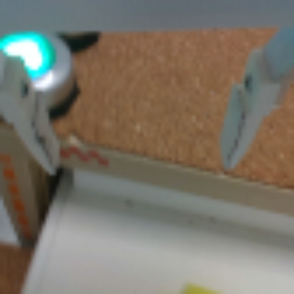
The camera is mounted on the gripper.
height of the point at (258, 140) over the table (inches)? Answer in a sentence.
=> Its height is 0.0 inches.
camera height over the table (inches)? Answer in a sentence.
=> It's 9.2 inches up.
